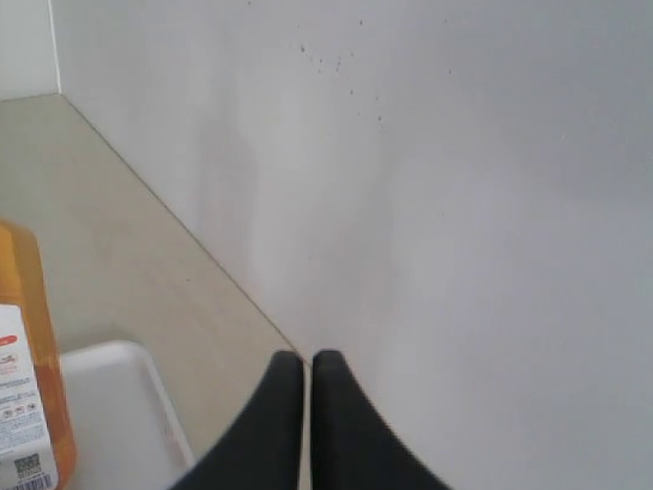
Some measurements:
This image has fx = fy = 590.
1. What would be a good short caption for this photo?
Gripper near a bottle and tray
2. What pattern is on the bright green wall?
The wall is whitish, not green
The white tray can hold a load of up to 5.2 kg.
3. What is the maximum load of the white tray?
5.2 kg
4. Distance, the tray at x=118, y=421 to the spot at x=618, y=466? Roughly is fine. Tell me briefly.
The direct distance between the tray at x=118, y=421 and the spot at x=618, y=466 works out to 37cm.
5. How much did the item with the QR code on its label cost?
Can't tell from the photo
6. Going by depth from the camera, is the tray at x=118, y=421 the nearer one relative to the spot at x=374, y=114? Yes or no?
No.
